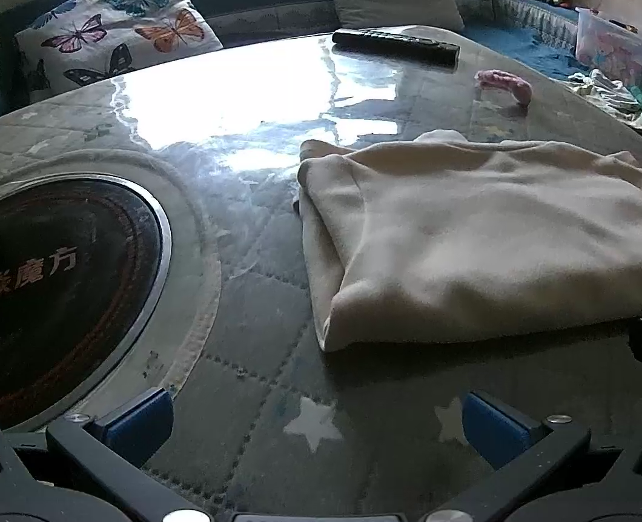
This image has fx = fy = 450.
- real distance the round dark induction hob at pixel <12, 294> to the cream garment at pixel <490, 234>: 29.1cm
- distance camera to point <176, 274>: 24.7cm
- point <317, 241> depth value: 24.7cm
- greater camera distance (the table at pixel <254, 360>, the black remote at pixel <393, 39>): The black remote
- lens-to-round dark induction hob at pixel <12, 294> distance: 23.8cm
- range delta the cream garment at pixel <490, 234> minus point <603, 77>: -103.7cm
